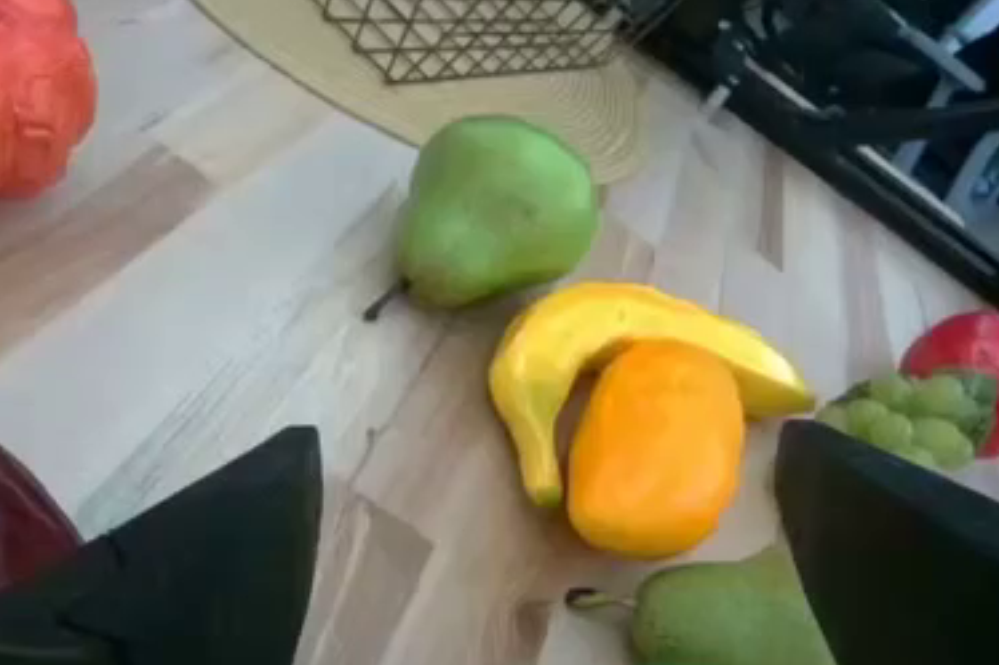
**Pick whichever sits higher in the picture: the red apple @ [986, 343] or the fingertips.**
The red apple @ [986, 343]

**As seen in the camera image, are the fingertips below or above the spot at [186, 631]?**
Above

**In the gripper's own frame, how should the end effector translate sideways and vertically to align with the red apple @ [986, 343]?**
261 millimeters to the right, then 114 millimeters down

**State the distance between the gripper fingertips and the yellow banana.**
Approximately 227 millimeters

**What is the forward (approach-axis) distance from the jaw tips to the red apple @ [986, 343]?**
Approximately 325 millimeters

